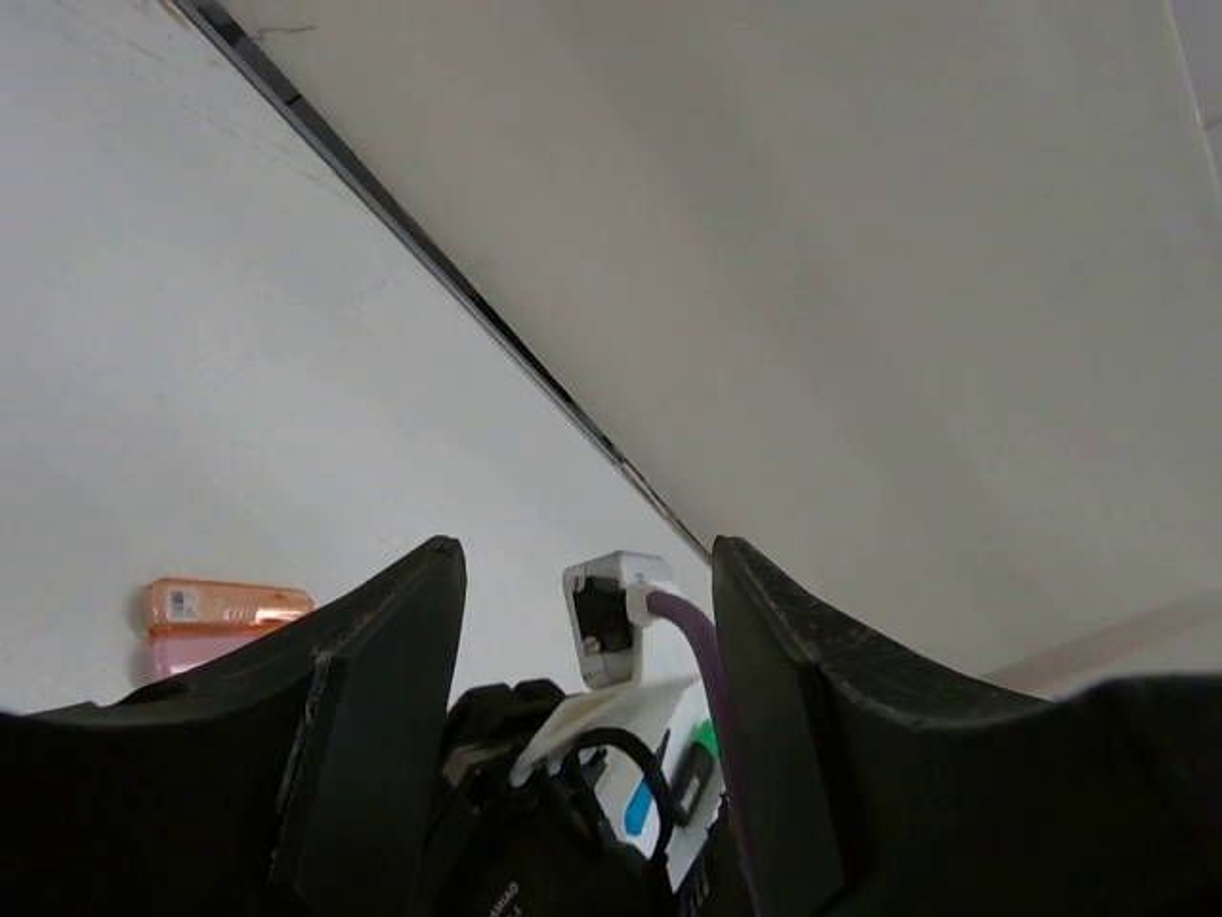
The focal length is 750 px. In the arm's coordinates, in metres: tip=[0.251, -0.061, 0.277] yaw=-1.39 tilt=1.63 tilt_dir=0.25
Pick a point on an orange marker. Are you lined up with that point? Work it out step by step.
Orange marker: pixel (228, 604)
Going straight down, the gripper lands at: (37, 854)
Error right in the image ≈ 0.024 m
Error up in the image ≈ 0.118 m
Image right, in the arm's axes = (cos(yaw), sin(yaw)) = (cos(-1.39), sin(-1.39)) = (0.180, -0.984)
Image up, in the arm's axes = (-sin(yaw), cos(yaw)) = (0.984, 0.180)
Move = error right * image right + error up * image up = 0.024 * (0.180, -0.984) + 0.118 * (0.984, 0.180) = (0.120, -0.002) m
New position = tip + move = (0.251, -0.061) + (0.120, -0.002) = (0.371, -0.063) m
Length of the move = sqrt(0.120^2 + (-0.002)^2) = 0.120 m
Lined up (within 0.02 m)? 0.120 >= 0.02, so no
